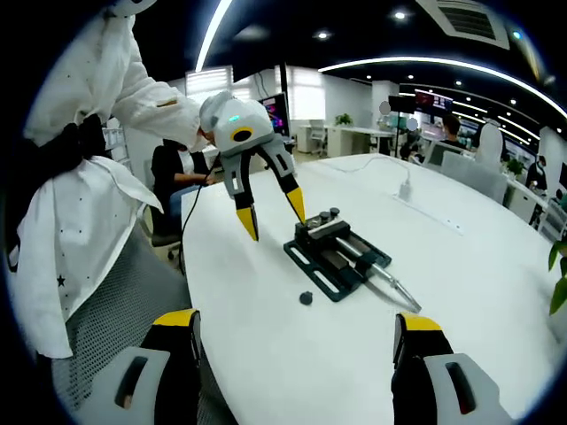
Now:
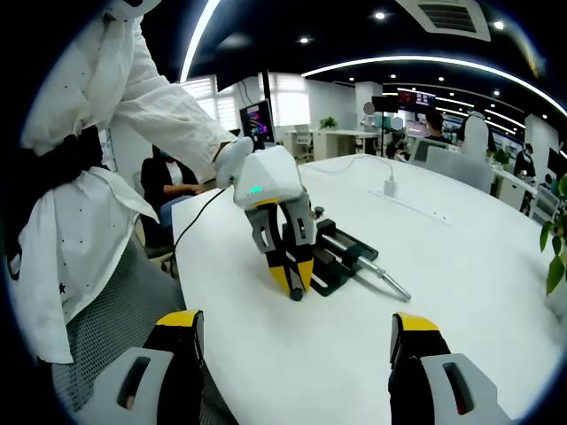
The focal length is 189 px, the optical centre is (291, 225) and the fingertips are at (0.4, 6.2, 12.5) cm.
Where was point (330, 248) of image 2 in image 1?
[343, 252]
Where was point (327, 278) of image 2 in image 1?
[339, 283]
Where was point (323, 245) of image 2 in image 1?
[337, 248]
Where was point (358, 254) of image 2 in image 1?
[372, 261]
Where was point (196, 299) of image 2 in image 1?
[200, 294]
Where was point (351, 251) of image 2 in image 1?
[365, 258]
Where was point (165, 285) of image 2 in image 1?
[169, 278]
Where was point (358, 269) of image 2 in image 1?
[370, 276]
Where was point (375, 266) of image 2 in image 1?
[388, 274]
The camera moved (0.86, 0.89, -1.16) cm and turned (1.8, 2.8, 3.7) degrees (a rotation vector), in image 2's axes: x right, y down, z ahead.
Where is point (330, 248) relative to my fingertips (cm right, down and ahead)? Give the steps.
Same point in image 1: (343, 252)
Lens distortion: small
With the camera's turn undone = (343, 252) rotated by (-1.8, -2.8, -3.7) degrees = (335, 255)
Shift in y = 255 - 248 = 7 px, too small to triangulate
Depth by eye ≈ 30.6 cm
Right of the camera = (x - centre x) × depth / focal length = (330 - 291) × 30.6 / 189 = 6.3 cm
Down from the camera = (y - centre y) × depth / focal length = (248 - 225) × 30.6 / 189 = 3.7 cm
Offset = (right, down, depth) - fingertips = (6.3, 3.7, 30.6) - (0.4, 6.2, 12.5) = (5.9, -2.5, 18.1) cm
Between the fingers? no
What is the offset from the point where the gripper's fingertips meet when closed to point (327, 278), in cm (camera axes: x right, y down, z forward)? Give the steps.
Same point in image 1: (339, 283)
Lens distortion: small
With the camera's turn undone = (339, 283) rotated by (-1.8, -2.8, -3.7) degrees = (334, 286)
Shift in y = 286 - 278 = 8 px, too small to triangulate
Depth by eye ≈ 27.4 cm
Right of the camera ≈ 5.5 cm
Down from the camera ≈ 8.1 cm
Offset = (right, down, depth) - fingertips = (5.5, 8.1, 27.4) - (0.4, 6.2, 12.5) = (5.1, 1.9, 14.9) cm
Between the fingers? no
